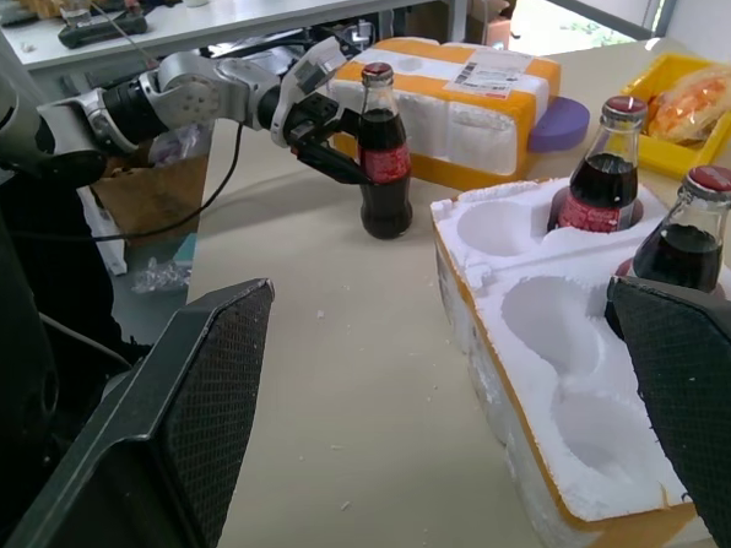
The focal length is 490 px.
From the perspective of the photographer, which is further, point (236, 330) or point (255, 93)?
point (255, 93)

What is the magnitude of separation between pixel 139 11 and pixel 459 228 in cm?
135.1

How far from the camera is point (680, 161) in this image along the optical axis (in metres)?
0.530

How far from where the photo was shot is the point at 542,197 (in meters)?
0.386

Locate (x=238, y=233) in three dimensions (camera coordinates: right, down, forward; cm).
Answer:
(-14.2, -4.5, 54.2)

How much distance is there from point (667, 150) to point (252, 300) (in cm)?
58.8

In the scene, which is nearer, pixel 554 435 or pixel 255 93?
pixel 554 435

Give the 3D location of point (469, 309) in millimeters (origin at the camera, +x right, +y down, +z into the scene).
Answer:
(71, 24, 333)

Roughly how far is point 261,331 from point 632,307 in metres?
0.072

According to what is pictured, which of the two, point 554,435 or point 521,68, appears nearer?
point 554,435

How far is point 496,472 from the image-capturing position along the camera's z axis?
32.9 cm

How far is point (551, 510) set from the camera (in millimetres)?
252

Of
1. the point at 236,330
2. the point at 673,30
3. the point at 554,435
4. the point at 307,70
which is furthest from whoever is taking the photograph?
the point at 673,30

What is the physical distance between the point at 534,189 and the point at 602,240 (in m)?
0.074

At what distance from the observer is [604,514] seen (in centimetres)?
22.0

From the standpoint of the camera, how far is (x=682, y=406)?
7.8 centimetres

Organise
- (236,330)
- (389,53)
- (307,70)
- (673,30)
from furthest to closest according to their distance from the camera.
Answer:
(673,30), (389,53), (307,70), (236,330)

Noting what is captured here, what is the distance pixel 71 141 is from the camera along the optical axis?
459mm

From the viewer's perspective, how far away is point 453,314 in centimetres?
39.5

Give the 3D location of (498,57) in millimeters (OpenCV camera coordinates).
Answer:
(164, -268, 588)

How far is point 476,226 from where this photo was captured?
0.388m

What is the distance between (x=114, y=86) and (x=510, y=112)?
400mm

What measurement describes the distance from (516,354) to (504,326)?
0.072 feet
